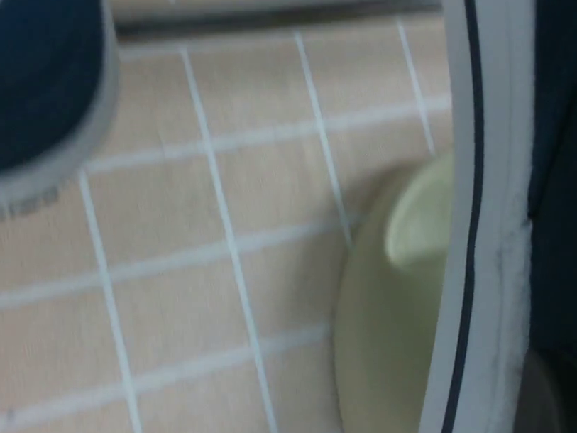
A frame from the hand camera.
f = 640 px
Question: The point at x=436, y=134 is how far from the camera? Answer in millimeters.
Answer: 287 mm.

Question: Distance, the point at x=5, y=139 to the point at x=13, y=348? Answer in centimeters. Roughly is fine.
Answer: 13 cm.

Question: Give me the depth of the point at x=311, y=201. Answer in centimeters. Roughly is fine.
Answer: 27 cm.

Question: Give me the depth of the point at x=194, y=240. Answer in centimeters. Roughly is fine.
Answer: 26 cm.

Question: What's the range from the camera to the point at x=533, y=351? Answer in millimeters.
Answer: 111 mm.

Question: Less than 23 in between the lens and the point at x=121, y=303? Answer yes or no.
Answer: Yes.

